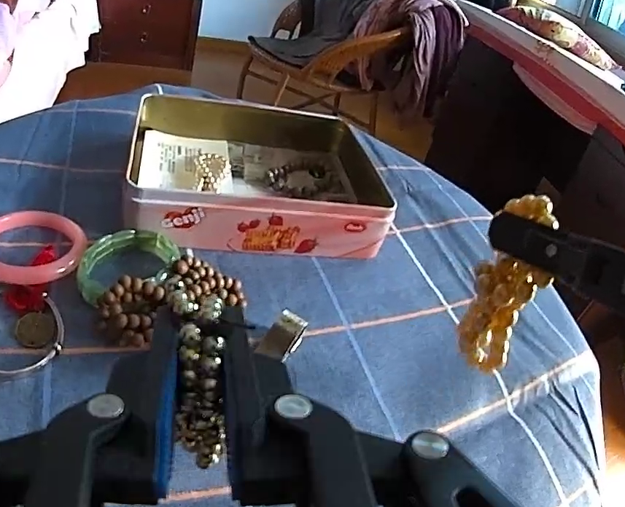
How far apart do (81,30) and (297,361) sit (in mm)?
1690

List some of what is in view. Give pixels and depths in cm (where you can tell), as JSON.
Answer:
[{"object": "tabletop", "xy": [393, 295], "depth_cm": 32.1}, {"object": "silver bead chain", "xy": [200, 390]}]

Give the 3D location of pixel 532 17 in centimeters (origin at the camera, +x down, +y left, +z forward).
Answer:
(-77.8, -84.4, 129.4)

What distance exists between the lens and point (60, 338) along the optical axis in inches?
8.08

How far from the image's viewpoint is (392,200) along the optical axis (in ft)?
1.089

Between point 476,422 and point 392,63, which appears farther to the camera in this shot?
point 392,63

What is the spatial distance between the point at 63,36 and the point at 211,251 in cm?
130.6

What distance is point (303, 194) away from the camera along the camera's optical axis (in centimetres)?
38.4

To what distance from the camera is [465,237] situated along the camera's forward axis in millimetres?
398

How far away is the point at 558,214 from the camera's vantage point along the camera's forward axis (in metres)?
1.186

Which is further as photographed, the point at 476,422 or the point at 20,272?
the point at 476,422

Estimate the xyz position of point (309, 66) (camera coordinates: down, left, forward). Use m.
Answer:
(-0.511, -0.009, 1.163)

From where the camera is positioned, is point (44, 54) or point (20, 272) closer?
point (20, 272)

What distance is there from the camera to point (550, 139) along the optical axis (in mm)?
1639

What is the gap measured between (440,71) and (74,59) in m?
1.258

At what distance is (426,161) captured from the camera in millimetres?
1866

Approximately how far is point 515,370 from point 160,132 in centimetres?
35.7

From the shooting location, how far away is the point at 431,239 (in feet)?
1.262
